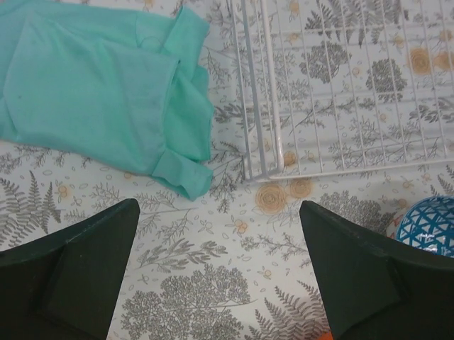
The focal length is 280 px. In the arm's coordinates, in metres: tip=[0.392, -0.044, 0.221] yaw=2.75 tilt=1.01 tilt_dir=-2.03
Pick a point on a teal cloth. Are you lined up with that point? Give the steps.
Teal cloth: at (98, 91)
Going straight down, the gripper lands at: (202, 207)
Gap right in the image ≈ -0.124 m
Gap up in the image ≈ 0.134 m
Image right, in the arm's axes = (cos(yaw), sin(yaw)) = (cos(2.75), sin(2.75)) = (-0.924, 0.382)
Image up, in the arm's axes = (-sin(yaw), cos(yaw)) = (-0.382, -0.924)
Move = gap right × image right + gap up × image up = -0.124 × (-0.924, 0.382) + 0.134 × (-0.382, -0.924) = (0.063, -0.171) m
Target = tip + move = (0.392, -0.044) + (0.063, -0.171) = (0.455, -0.215) m
Length of the move = √(0.063² + (-0.171)²) = 0.182 m
Lined up (within 0.02 m)? 0.182 ≥ 0.02, so no
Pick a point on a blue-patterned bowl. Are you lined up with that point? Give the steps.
Blue-patterned bowl: at (429, 223)
Going straight down, the gripper lands at: (202, 207)
Gap right in the image ≈ 0.289 m
Gap up in the image ≈ -0.018 m
Image right, in the arm's axes = (cos(yaw), sin(yaw)) = (cos(2.75), sin(2.75)) = (-0.924, 0.382)
Image up, in the arm's axes = (-sin(yaw), cos(yaw)) = (-0.382, -0.924)
Move = gap right × image right + gap up × image up = 0.289 × (-0.924, 0.382) + (-0.018) × (-0.382, -0.924) = (-0.260, 0.127) m
Target = tip + move = (0.392, -0.044) + (-0.260, 0.127) = (0.132, 0.083) m
Length of the move = √((-0.260)² + 0.127²) = 0.289 m
Lined up (within 0.02 m)? 0.289 ≥ 0.02, so no
